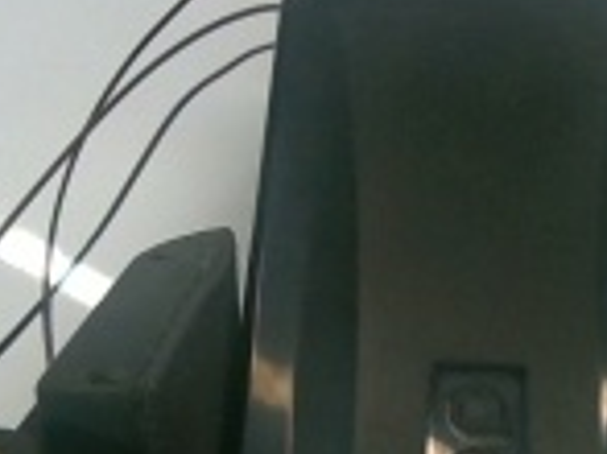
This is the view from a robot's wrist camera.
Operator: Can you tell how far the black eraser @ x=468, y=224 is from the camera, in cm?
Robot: 8.8
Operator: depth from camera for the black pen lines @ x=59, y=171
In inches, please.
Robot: 5.7
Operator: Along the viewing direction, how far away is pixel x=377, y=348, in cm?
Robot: 8.3
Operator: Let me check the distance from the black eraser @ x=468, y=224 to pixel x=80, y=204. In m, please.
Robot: 0.072
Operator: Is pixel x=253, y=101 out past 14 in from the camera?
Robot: No
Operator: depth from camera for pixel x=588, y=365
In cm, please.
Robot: 8.0
